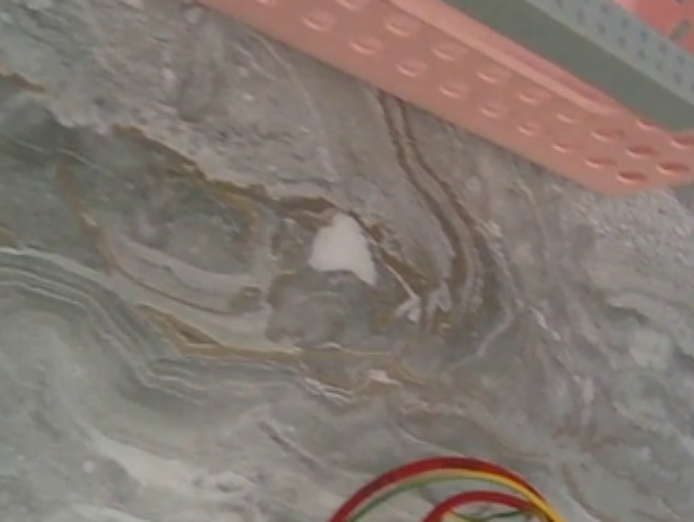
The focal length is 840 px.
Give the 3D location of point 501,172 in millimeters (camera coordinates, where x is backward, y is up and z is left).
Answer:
(-270, 28, -49)

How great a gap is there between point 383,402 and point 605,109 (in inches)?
3.87

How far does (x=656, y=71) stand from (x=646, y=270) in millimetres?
134

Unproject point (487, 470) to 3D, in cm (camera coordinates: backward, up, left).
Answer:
(-24.9, -6.4, -4.3)

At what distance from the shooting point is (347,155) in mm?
238

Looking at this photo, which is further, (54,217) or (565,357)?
(565,357)

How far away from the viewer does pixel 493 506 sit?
24.9cm

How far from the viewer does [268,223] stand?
221mm

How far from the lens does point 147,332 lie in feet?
0.652

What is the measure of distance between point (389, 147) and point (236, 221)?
0.055 metres

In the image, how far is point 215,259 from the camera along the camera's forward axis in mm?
211

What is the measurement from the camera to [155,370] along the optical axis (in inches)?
7.82

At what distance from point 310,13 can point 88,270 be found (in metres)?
0.082

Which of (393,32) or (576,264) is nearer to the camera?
(393,32)

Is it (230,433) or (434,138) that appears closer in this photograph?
(230,433)

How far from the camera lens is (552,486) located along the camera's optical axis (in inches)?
10.36

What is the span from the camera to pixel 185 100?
21.3cm

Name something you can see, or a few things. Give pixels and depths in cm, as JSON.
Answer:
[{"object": "grey handle bar", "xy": [574, 26], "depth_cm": 17.1}]
